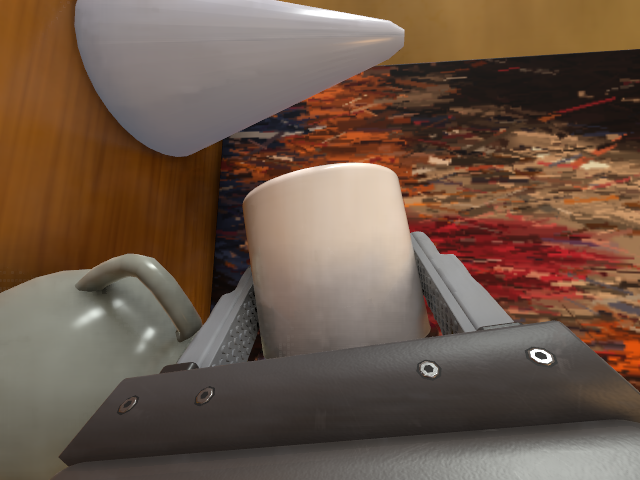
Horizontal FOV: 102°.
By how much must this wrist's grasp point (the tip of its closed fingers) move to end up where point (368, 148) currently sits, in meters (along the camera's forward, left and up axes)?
(0.226, -0.061, 0.146)

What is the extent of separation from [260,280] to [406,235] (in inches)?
2.61

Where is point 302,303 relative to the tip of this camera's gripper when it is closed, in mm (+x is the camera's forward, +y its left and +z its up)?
(-54, 15, -10)

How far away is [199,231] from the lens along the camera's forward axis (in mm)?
368

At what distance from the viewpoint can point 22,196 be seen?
0.188 metres

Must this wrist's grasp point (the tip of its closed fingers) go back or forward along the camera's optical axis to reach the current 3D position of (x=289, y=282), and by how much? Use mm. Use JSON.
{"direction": "back", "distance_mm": 51}

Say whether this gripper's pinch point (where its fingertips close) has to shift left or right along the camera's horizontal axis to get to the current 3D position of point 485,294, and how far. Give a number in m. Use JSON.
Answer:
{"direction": "right", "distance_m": 0.045}

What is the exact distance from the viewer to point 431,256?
0.113 meters

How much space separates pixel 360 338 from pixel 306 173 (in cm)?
6.5

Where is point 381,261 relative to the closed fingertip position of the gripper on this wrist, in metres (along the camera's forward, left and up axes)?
(-0.052, -0.015, 0.005)

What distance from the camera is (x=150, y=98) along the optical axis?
0.785 feet

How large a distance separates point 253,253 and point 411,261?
2.72 inches

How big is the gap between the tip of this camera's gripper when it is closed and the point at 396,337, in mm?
62

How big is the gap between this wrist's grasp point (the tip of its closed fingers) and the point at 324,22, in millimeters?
211

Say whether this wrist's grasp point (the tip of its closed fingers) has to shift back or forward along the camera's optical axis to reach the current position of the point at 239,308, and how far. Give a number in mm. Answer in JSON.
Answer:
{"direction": "back", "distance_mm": 37}

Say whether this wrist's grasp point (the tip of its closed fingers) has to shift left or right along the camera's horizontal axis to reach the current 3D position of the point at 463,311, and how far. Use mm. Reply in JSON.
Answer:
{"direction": "right", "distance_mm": 36}

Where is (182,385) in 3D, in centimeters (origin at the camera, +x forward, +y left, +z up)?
(6.5, 3.4, -3.6)

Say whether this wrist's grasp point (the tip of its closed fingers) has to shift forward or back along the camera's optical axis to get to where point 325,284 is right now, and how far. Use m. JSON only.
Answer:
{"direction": "back", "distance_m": 0.056}

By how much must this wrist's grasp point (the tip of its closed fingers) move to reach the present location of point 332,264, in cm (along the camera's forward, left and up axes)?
(-5.5, 0.4, 0.4)

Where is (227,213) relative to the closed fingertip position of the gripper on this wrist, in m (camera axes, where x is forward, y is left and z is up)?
(0.245, 0.149, 0.054)
